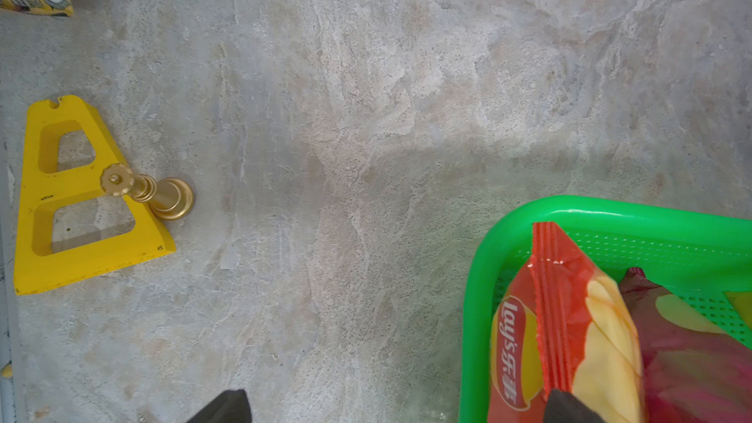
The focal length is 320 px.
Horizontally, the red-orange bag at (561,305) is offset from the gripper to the right.
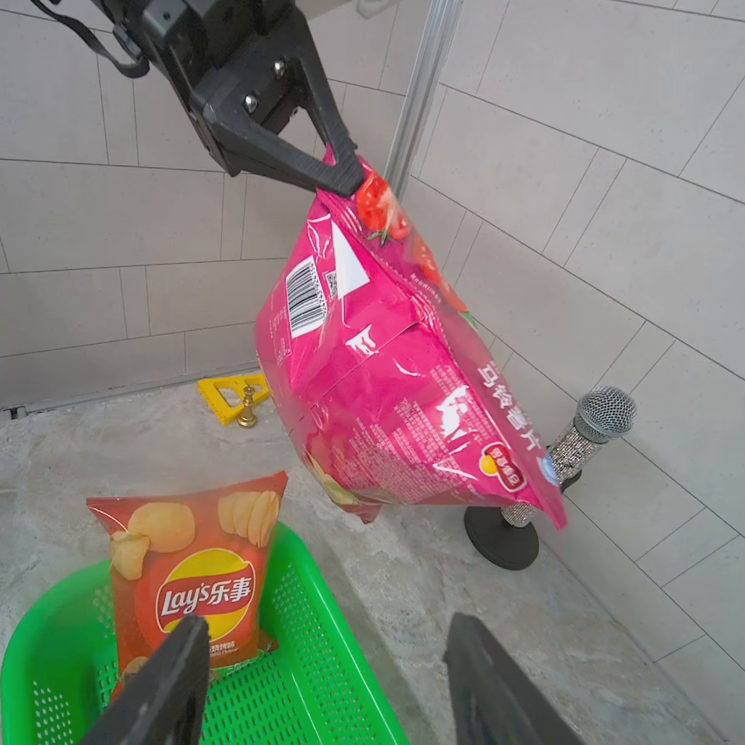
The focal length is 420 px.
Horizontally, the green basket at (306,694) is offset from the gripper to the left.
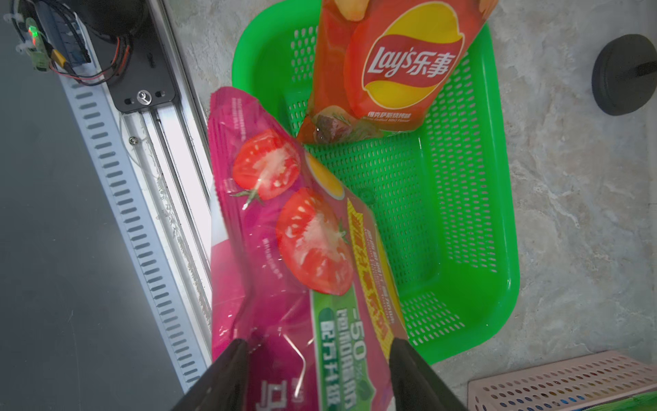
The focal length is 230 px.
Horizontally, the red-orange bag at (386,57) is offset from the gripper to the right.
